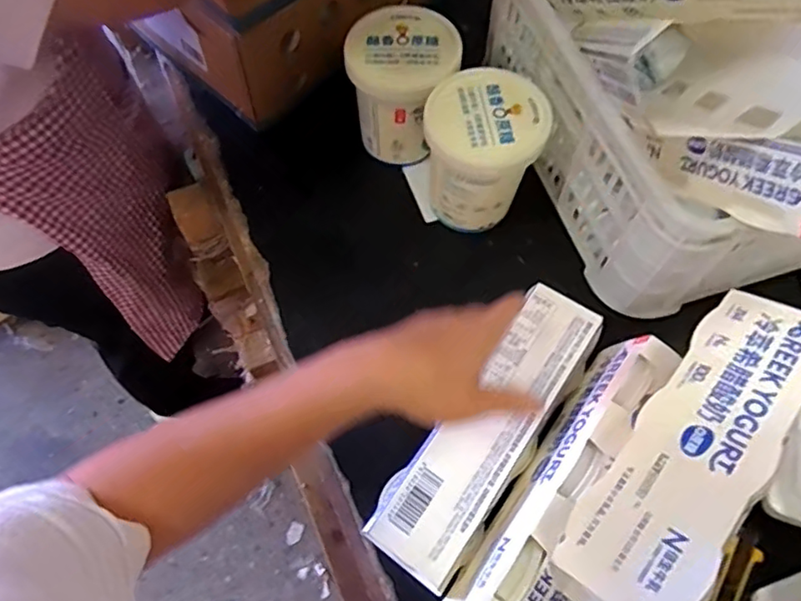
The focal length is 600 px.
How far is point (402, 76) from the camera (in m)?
0.60
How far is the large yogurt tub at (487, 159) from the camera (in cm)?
62.4
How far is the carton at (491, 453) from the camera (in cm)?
53.3
